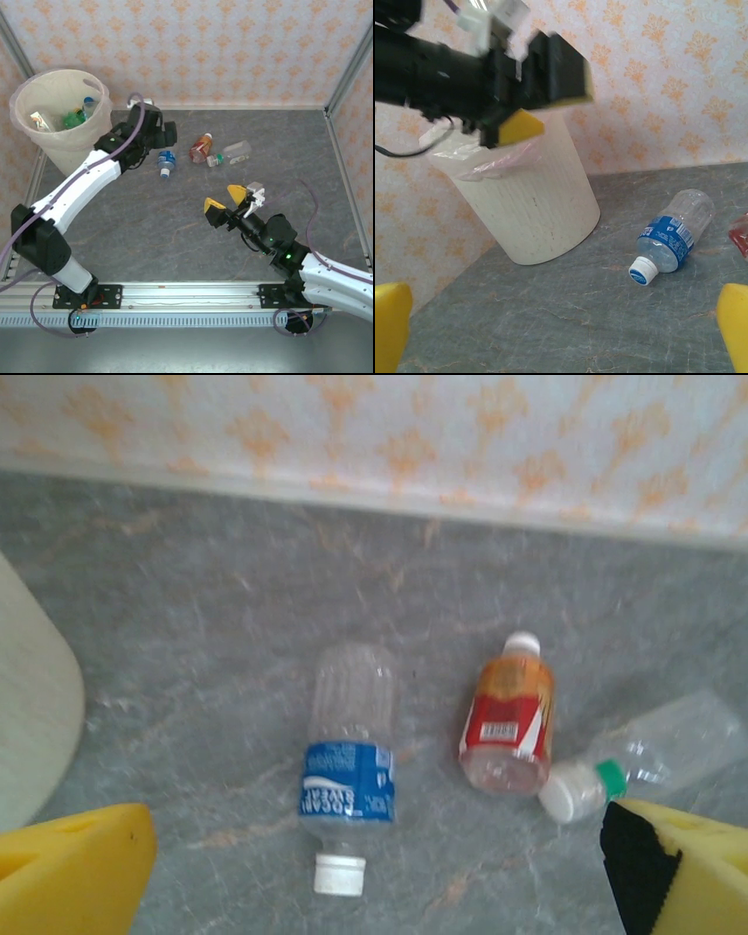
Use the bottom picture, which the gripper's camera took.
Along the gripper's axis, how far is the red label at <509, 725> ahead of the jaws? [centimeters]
19.1
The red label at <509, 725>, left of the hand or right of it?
right
